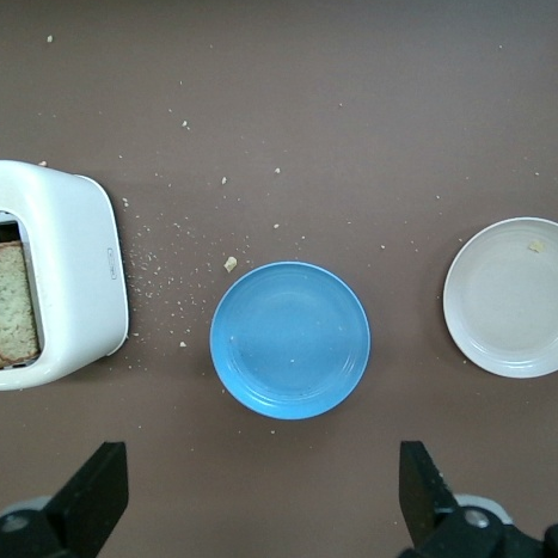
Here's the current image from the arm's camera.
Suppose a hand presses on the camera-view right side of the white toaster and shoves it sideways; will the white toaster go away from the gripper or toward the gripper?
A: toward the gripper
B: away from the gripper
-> B
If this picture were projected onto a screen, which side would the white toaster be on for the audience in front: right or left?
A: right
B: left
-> B
